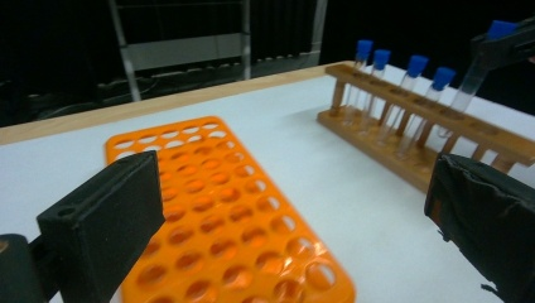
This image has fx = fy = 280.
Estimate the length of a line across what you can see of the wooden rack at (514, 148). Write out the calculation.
Actual size ≈ 8.9 cm
Edges: (404, 178), (435, 102)
Size in the image = sqrt((435 - 404)^2 + (178 - 102)^2) = 82 px
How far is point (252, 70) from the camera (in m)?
2.394
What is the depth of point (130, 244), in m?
0.072
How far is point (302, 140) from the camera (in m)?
0.377
